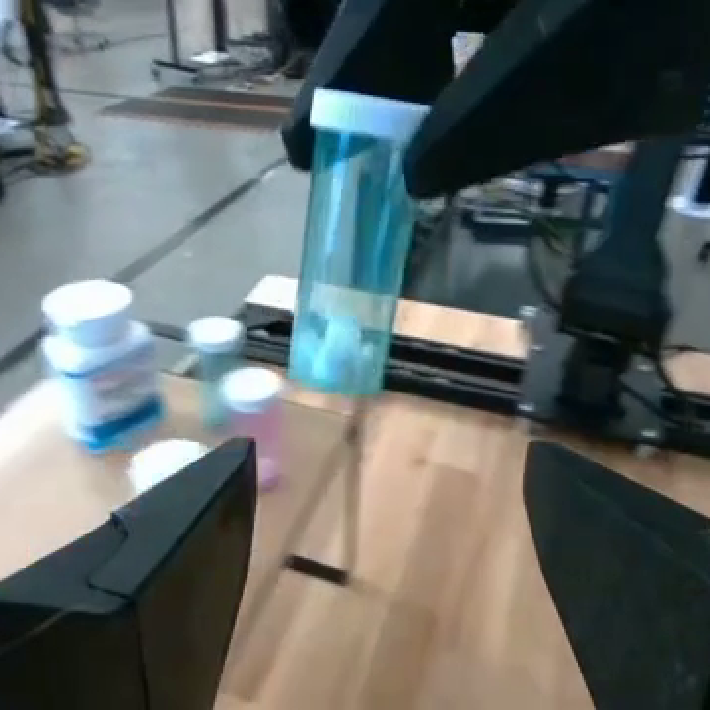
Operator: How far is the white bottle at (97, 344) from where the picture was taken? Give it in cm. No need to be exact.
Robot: approximately 33 cm
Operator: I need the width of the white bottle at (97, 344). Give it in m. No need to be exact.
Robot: approximately 0.05 m
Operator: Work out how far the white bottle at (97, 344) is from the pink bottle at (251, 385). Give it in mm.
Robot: approximately 87 mm
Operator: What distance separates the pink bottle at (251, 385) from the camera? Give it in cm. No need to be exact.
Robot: approximately 30 cm
